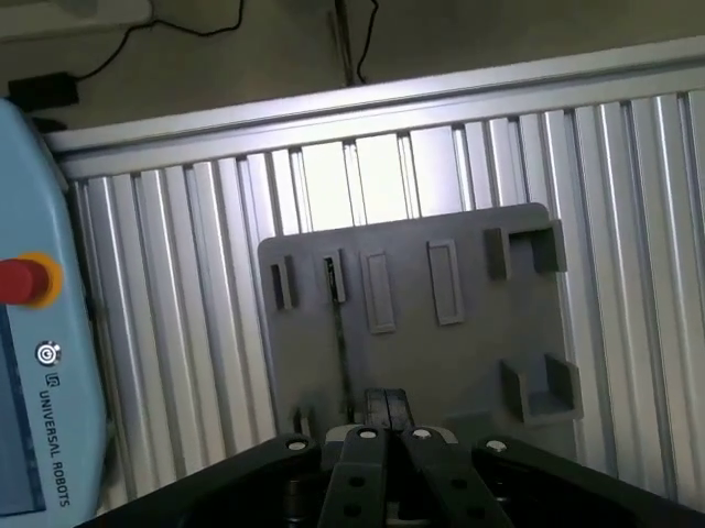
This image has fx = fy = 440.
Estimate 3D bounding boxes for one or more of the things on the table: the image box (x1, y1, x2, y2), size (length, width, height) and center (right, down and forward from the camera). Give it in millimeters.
- gray plastic fixture plate: [259, 204, 582, 457], [208, 171, 46], [44, 52, 293] mm

